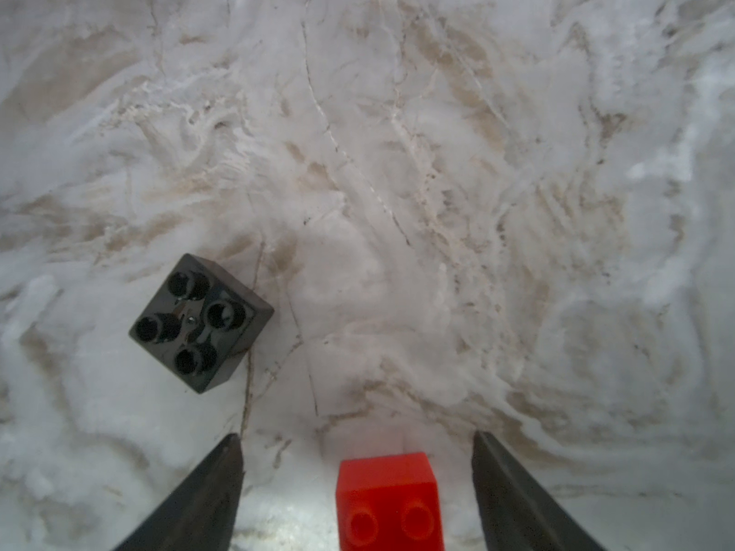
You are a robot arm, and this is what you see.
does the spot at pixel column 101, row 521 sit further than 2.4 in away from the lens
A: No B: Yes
B
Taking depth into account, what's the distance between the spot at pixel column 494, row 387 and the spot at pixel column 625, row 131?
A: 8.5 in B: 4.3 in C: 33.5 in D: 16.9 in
B
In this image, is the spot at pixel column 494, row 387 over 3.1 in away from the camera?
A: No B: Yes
B
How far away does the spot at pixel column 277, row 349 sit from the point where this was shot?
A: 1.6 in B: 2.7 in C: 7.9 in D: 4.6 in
D
